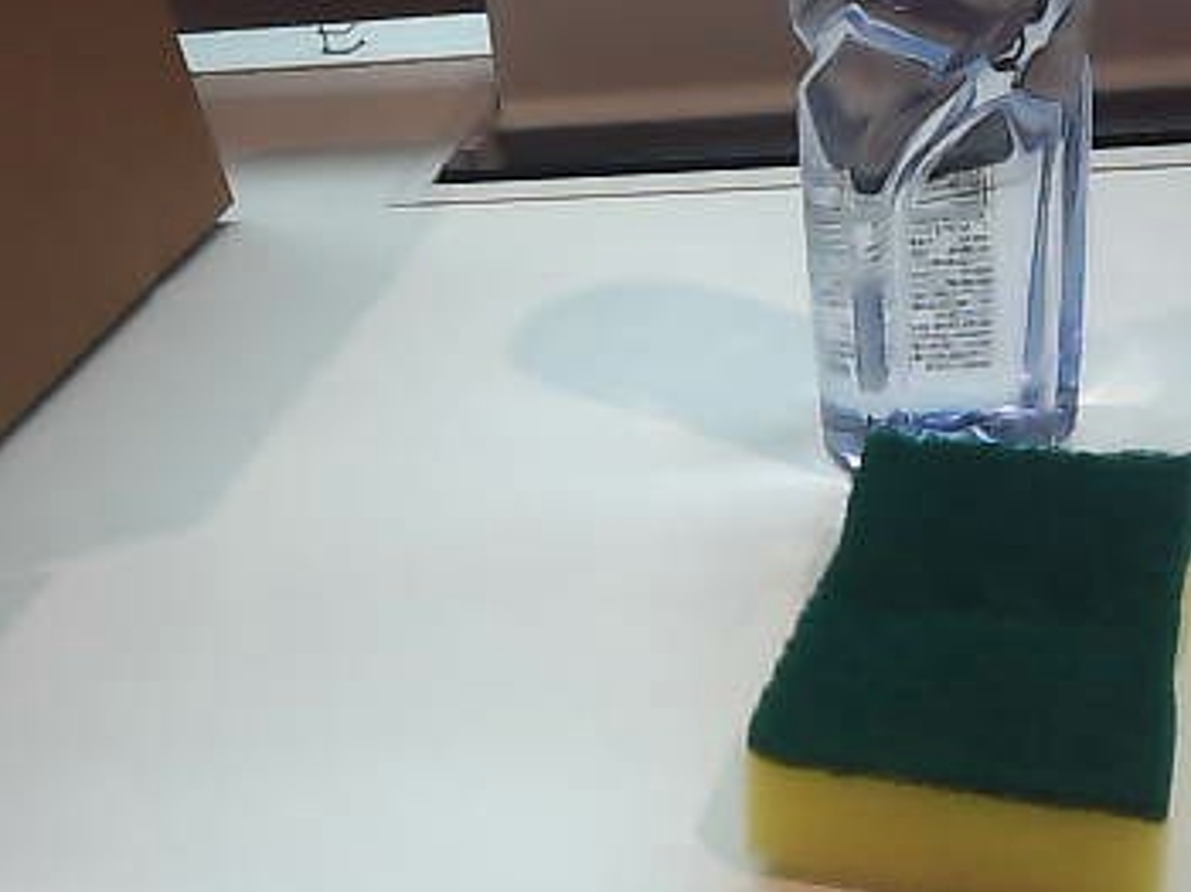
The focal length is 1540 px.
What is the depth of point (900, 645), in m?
0.278
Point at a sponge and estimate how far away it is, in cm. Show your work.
Pixel: (964, 726)
Edges: (780, 657), (1173, 694)
Size in pixels = sqrt((1173 - 780)^2 + (694 - 657)^2) = 395 px
Actual size ≈ 6.7 cm
Depth = focal length * actual size / size in pixels = 1540 * 6.7 / 395 = 26.1 cm
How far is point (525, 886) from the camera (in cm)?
27.7
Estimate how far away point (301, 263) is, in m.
0.520
